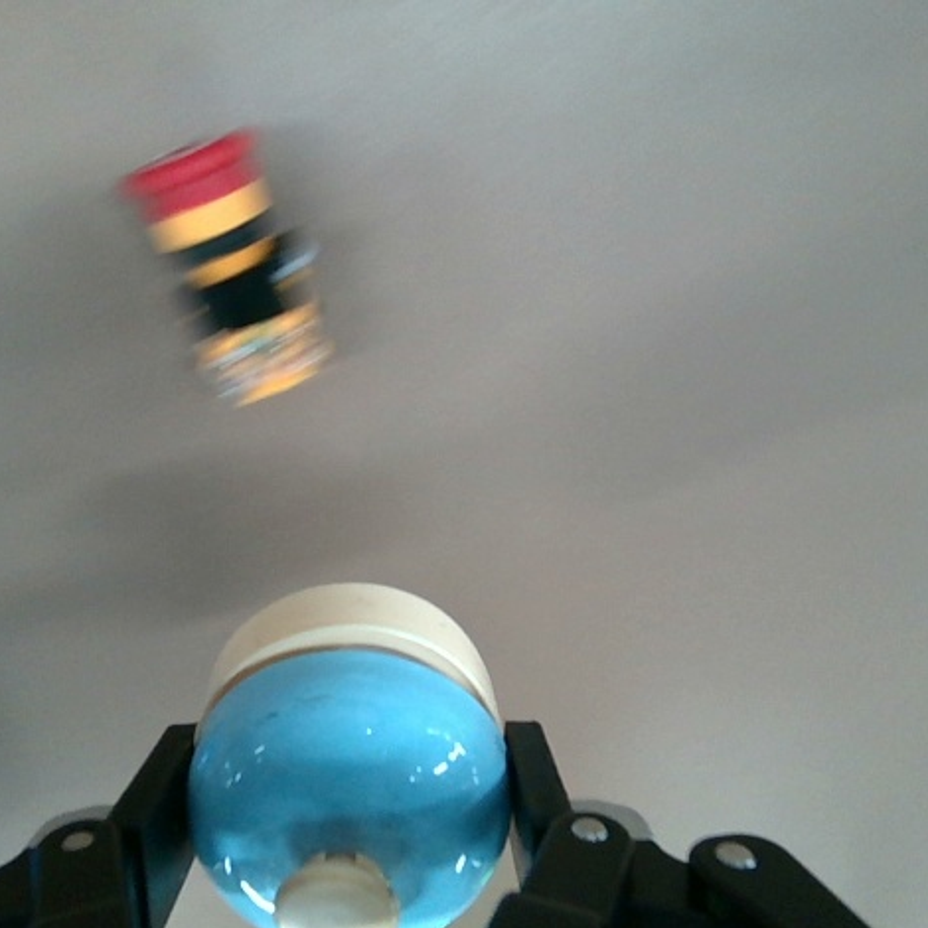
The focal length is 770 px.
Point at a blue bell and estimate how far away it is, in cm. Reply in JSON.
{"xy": [348, 784], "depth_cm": 11.7}
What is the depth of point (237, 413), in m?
0.279
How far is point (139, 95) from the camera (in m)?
0.232
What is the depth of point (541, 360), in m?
0.283
